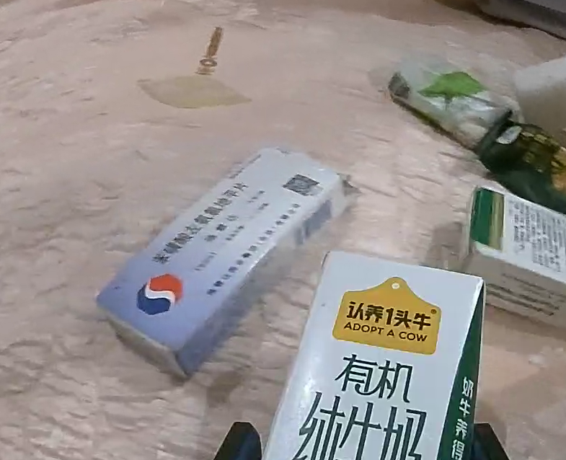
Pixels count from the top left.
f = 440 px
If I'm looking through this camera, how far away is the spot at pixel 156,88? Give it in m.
0.268 m from the camera.
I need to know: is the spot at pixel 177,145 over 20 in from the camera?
No
